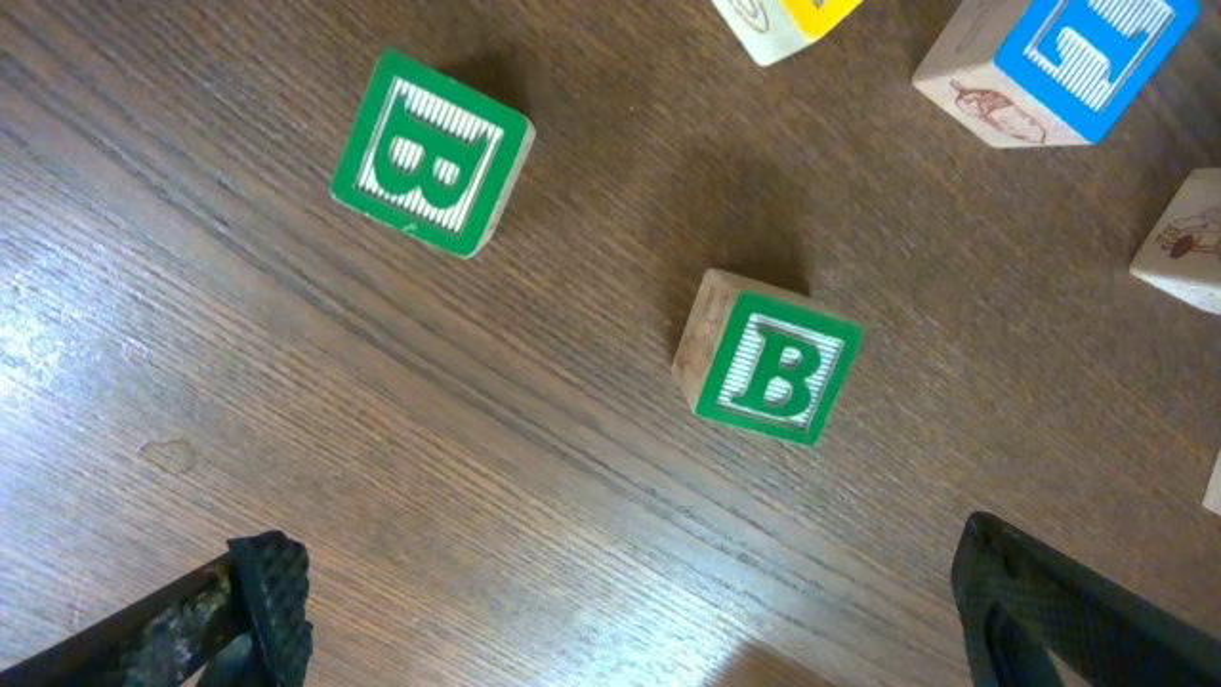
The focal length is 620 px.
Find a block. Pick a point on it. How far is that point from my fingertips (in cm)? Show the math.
Where the fingertips would meet: at (605, 564), depth ≈ 9.5 cm
Block: at (439, 142), depth ≈ 12.0 cm
Ahead = object depth − fingertip depth = 12.0 − 9.5 = 2.5 cm
Right of the fingertips ≈ -3.2 cm
Down from the fingertips ≈ -7.3 cm
Straight-line distance = √(ahead² + right² + down²) = √(2.5² + (-3.2)² + (-7.3)²) = 8.4 cm
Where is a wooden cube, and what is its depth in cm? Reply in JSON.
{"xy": [777, 27], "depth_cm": 12.7}
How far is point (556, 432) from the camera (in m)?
0.169
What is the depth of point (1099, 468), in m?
0.184
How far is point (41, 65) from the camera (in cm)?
13.7
